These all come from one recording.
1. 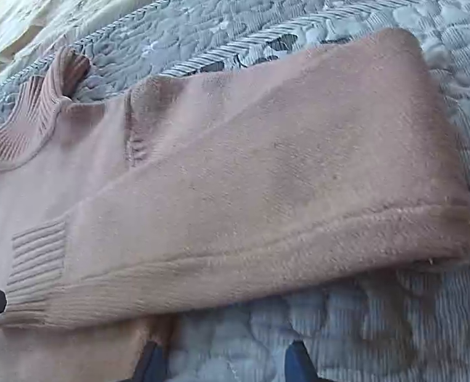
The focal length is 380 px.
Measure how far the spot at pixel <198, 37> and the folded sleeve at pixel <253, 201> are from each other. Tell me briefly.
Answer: They're about 220mm apart.
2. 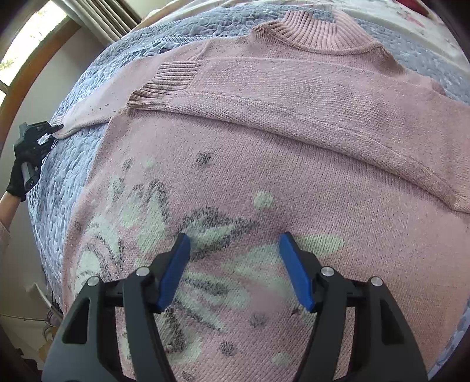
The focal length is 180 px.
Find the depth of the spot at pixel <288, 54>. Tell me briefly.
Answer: The spot at pixel <288, 54> sits about 169mm away.
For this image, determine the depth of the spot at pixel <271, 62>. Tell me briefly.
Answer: It's 165mm away.
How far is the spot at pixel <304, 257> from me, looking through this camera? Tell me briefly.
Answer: About 84mm from the camera.
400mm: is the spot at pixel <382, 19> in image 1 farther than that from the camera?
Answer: No
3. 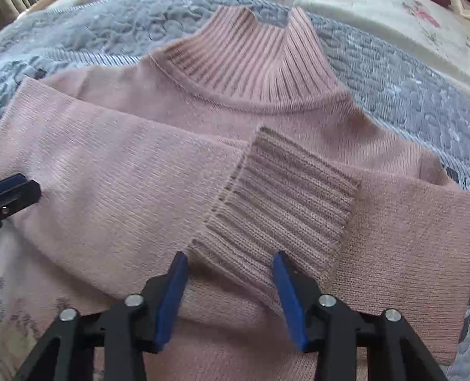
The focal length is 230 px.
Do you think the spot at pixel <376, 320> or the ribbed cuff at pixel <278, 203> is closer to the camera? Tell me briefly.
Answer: The closer one is the spot at pixel <376, 320>.
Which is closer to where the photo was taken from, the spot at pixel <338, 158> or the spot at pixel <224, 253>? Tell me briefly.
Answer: That would be the spot at pixel <224, 253>.
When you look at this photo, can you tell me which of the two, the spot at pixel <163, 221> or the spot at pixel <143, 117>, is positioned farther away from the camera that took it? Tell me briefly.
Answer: The spot at pixel <143, 117> lies farther out.
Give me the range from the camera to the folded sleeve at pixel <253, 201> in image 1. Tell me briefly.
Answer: 175mm.
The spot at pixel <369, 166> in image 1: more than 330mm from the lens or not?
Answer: No
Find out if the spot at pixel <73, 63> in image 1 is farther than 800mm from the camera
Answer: No
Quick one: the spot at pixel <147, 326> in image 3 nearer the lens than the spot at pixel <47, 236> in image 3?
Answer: Yes
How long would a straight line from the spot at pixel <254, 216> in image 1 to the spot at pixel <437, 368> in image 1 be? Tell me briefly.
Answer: Somewhere around 102mm.
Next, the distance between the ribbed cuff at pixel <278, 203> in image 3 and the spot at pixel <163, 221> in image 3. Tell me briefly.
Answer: 71mm
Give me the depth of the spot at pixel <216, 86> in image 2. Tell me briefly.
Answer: Its depth is about 167mm.
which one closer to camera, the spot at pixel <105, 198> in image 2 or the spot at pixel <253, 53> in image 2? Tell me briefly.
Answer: The nearer one is the spot at pixel <105, 198> in image 2.
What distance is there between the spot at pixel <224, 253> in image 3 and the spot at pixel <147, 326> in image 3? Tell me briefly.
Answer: My estimate is 65mm.
